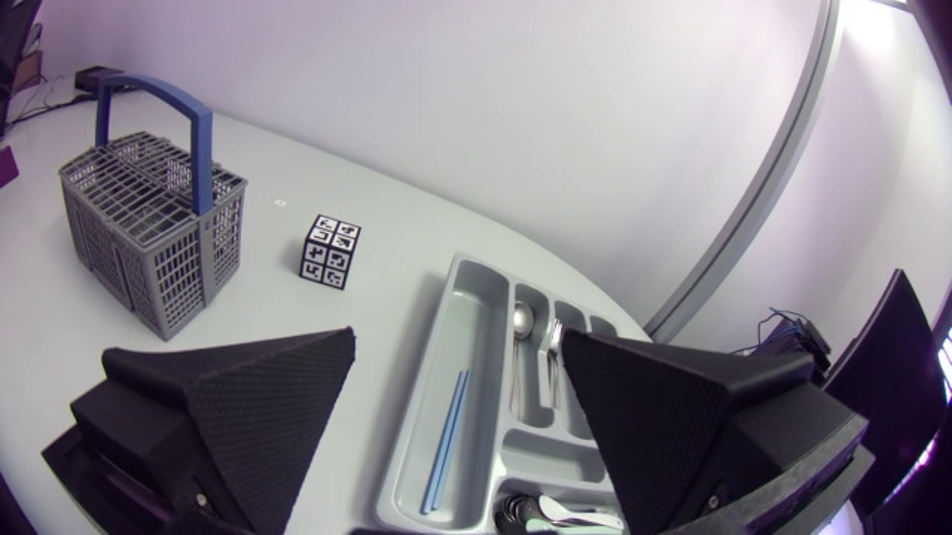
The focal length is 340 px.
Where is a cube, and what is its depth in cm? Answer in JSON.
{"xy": [332, 238], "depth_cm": 37.6}
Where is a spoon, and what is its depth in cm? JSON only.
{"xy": [524, 317], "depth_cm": 47.0}
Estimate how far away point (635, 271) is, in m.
0.841
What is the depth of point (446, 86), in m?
0.641
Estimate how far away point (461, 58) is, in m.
0.607
